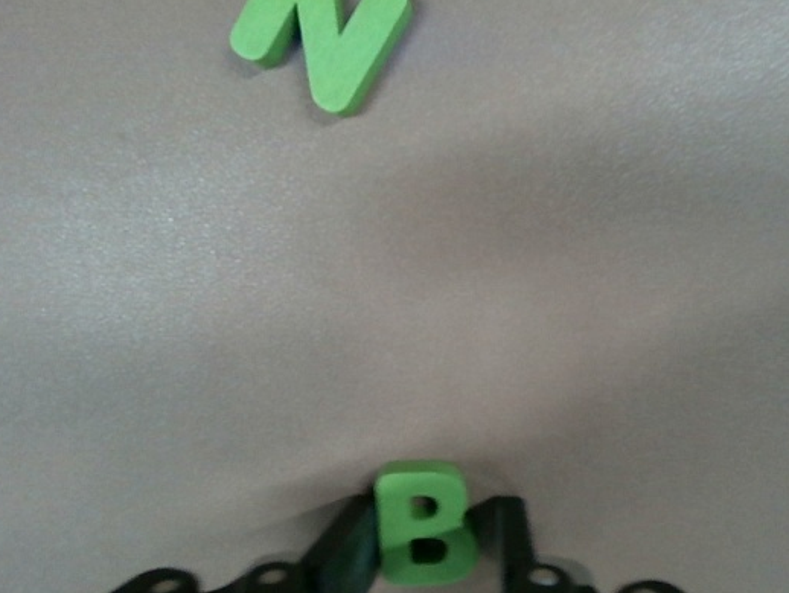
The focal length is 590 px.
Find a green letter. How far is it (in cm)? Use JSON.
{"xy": [427, 543], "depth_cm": 14.9}
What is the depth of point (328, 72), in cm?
12.7
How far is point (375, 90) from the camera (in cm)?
13.5
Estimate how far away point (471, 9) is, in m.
0.132
